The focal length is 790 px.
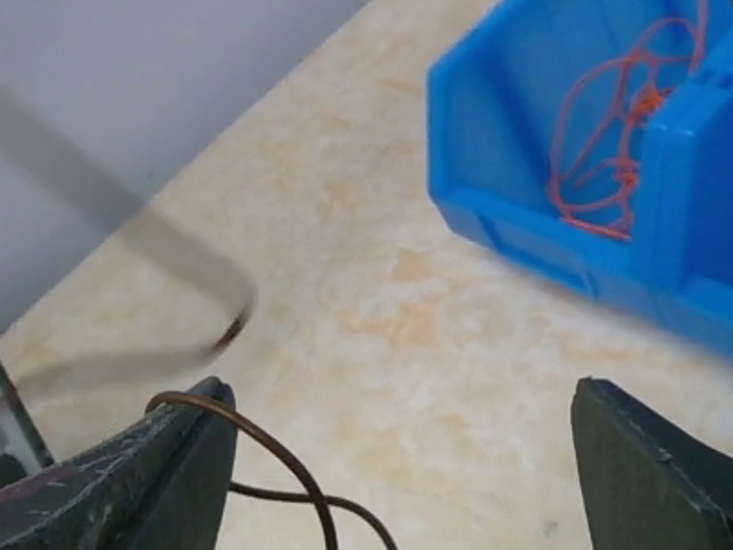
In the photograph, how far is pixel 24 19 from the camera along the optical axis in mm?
671

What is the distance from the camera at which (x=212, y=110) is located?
78.2 cm

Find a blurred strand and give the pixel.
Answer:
(74,189)

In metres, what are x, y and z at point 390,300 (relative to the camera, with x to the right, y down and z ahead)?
(0.015, 0.016, 0.479)

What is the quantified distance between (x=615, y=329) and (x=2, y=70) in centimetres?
54.9

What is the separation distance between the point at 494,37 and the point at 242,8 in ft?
1.381

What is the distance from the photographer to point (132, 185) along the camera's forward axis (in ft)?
2.507

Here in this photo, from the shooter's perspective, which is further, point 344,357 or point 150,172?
point 150,172

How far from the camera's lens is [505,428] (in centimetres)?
37.8

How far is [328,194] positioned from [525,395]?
259 mm

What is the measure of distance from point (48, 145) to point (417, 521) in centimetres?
51.2

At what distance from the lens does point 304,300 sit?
1.708 feet

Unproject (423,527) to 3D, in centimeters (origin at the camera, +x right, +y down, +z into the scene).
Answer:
(2.7, 11.7, 36.4)

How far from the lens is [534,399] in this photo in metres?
0.380

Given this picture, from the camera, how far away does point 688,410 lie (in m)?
0.336

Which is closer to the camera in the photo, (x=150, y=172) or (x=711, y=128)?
(x=711, y=128)

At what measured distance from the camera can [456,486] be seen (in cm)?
37.1
